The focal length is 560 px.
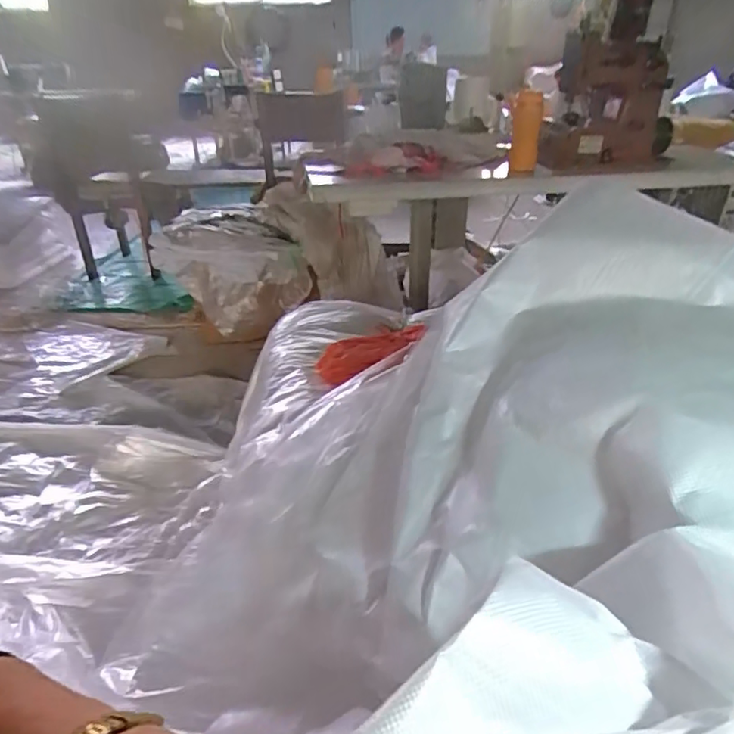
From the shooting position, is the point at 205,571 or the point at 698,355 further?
the point at 205,571

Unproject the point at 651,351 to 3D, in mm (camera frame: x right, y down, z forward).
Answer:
(254, -14, 496)

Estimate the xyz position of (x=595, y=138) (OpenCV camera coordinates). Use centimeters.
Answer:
(54.7, -54.5, 132.7)

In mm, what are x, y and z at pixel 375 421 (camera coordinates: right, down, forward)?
(11, 66, 674)

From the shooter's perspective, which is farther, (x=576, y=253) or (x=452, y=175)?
(x=452, y=175)

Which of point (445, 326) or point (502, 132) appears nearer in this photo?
point (445, 326)

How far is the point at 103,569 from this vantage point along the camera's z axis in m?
1.038

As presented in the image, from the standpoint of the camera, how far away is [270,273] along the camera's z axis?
70.55 inches

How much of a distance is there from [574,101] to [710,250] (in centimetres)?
91.4

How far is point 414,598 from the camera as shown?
496mm

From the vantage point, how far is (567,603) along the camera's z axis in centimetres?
30.9

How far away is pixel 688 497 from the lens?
1.231 feet

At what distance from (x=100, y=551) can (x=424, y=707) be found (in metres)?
1.077

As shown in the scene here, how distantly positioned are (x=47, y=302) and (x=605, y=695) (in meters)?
2.510

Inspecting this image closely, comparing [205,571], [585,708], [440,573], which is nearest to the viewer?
[585,708]

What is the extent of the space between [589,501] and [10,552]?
3.804 ft

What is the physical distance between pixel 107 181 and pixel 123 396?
1347 mm

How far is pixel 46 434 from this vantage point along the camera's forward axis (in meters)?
1.494

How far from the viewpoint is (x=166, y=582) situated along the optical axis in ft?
2.303

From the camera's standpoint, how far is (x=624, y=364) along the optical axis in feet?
1.593

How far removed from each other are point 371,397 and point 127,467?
92.0 cm

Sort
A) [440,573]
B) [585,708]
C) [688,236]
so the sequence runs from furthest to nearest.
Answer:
[688,236] > [440,573] > [585,708]

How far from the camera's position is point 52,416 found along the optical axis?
1593 millimetres
